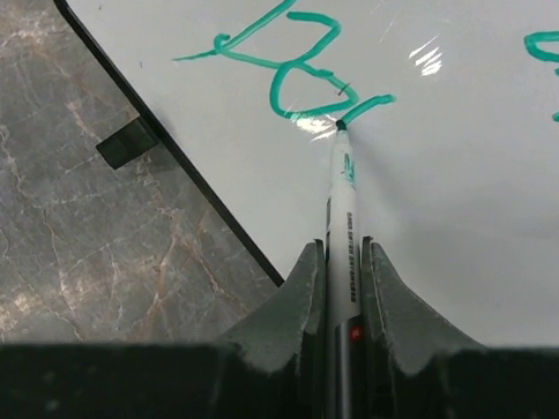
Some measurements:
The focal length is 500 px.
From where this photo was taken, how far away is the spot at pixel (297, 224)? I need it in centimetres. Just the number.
21.3

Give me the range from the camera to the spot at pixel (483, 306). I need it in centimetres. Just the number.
19.1

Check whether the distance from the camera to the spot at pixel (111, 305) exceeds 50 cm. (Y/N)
N

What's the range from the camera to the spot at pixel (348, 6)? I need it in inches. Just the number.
6.3

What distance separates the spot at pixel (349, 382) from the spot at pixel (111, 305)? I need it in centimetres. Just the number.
17.7

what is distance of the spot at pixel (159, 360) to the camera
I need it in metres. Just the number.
0.037

